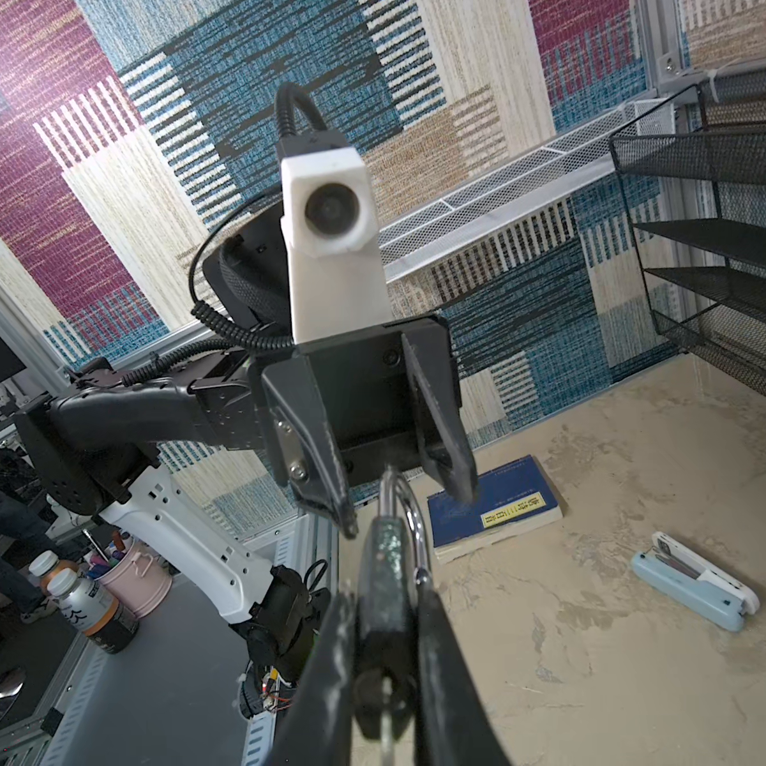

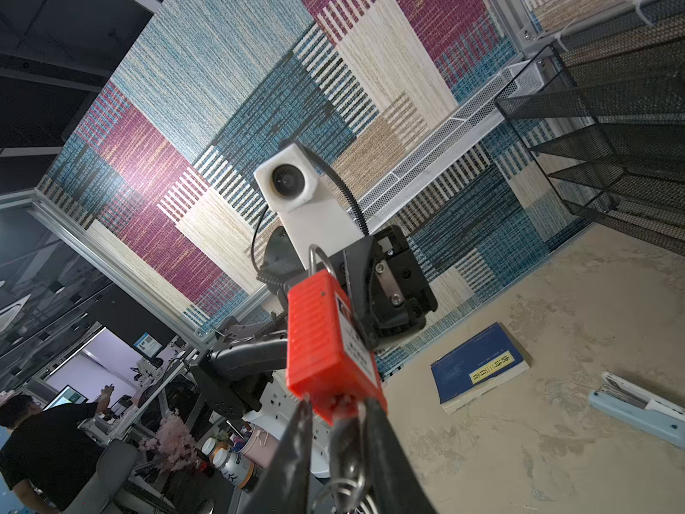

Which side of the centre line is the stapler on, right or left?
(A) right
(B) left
A

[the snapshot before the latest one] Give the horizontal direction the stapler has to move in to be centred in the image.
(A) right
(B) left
B

